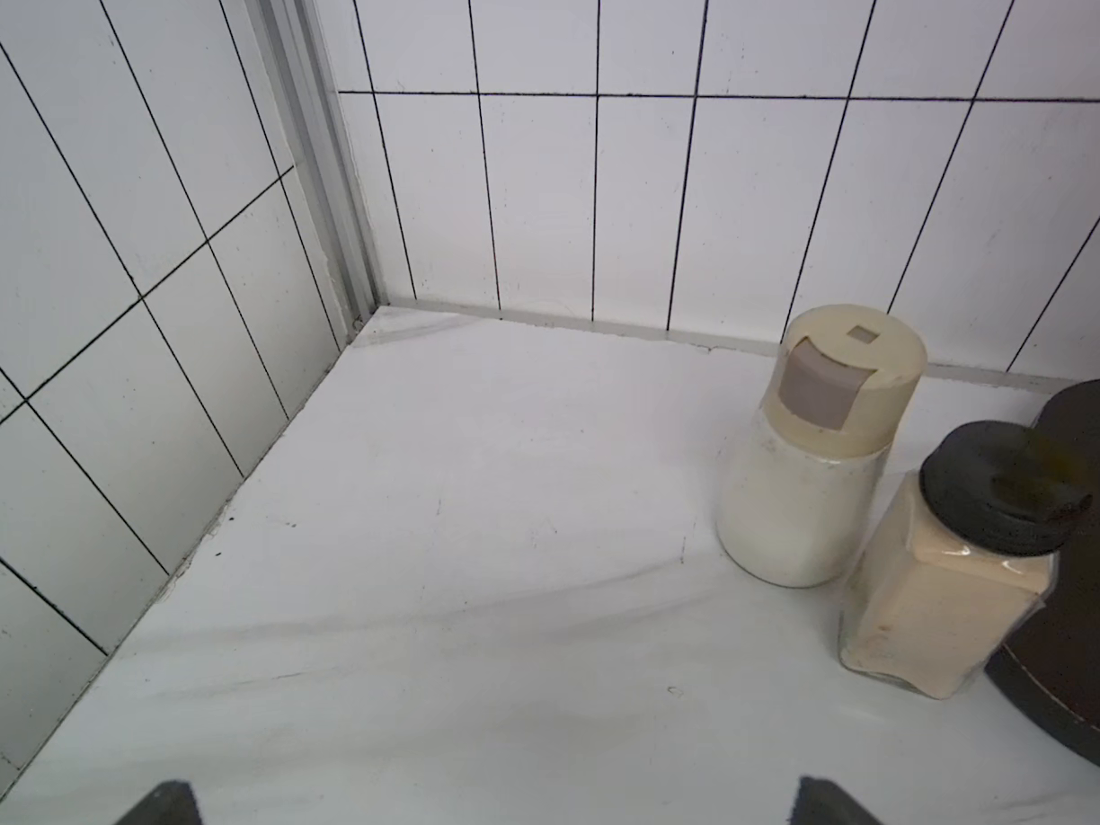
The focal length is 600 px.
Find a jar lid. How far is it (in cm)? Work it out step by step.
Location: (1006, 487)
Edges: (970, 541), (1040, 433)
Span in the image = √((1040 - 970)² + (541 - 433)²) = 129 px
Actual span ≈ 4.2 cm
Distance from the camera = focal length · actual span / span in the image = 600 · 4.2 / 129 = 19.5 cm
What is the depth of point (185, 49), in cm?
34.8
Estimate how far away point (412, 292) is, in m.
0.515
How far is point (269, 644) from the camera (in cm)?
29.3
